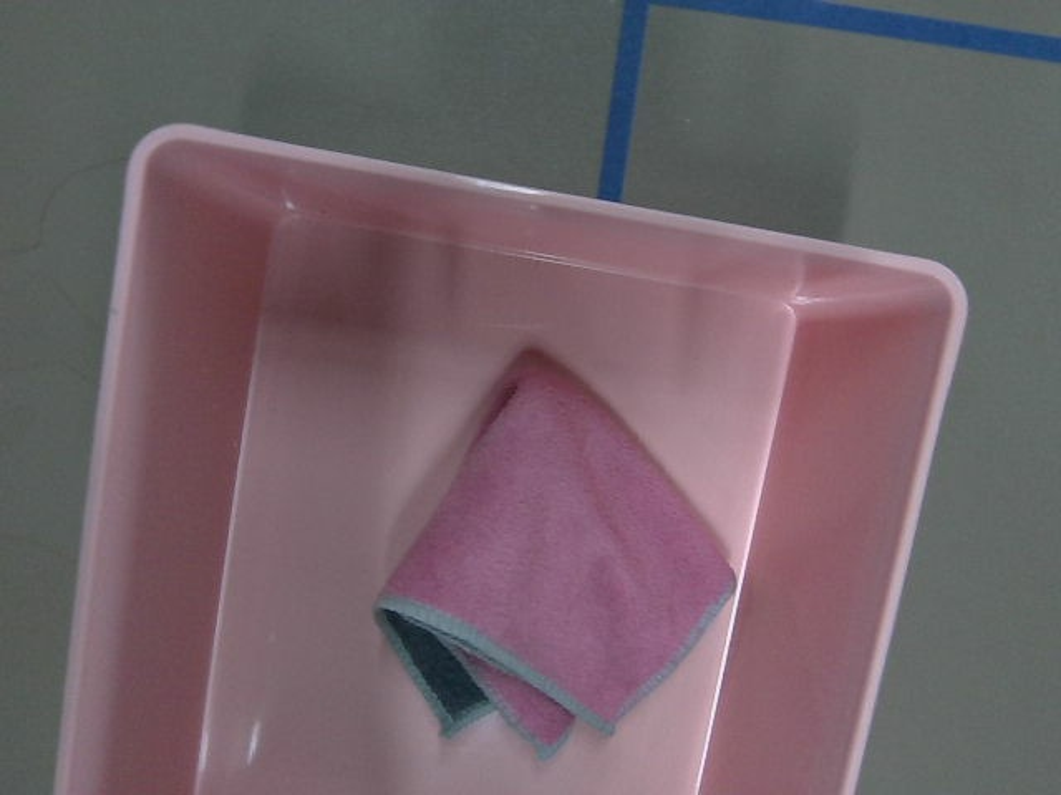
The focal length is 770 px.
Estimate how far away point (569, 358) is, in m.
0.324
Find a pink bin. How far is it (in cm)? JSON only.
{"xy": [322, 310], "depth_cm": 31.7}
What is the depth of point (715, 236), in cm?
22.6
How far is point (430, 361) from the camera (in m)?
0.322
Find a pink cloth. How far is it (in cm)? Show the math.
Location: (566, 572)
Edge pixels: (425, 691), (651, 460)
Size in the image = sqrt((651 - 425)^2 + (691 - 460)^2) = 323 px
Real size: about 13.8 cm
Distance from the camera = focal length * real size / size in the image = 770 * 13.8 / 323 = 32.9 cm
